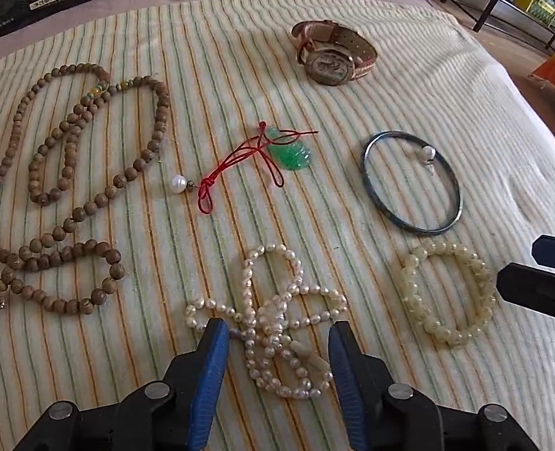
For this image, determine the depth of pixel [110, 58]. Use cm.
About 19.2 cm.
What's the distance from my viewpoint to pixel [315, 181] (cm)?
About 16.6 cm.
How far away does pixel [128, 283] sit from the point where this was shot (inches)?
About 4.9 in.
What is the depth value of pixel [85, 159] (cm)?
About 14.9 cm.
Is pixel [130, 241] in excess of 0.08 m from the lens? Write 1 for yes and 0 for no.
1
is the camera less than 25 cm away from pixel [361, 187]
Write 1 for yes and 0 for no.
1
